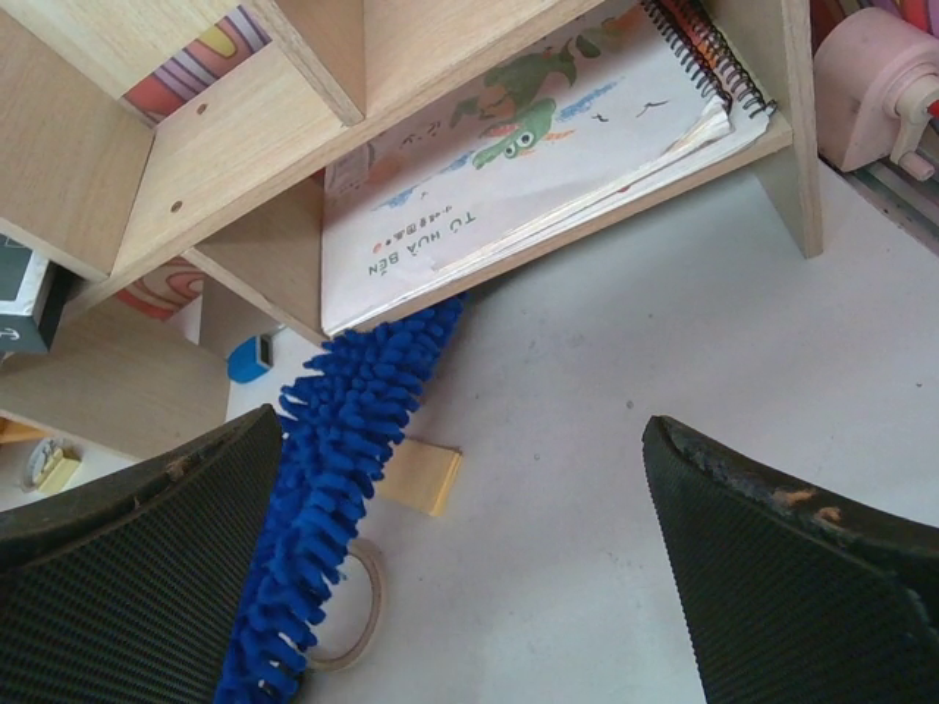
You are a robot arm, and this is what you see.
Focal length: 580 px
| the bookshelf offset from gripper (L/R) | left by 14.5 cm |
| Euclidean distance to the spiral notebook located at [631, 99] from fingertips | 27.8 cm |
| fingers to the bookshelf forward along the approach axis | 19.7 cm |
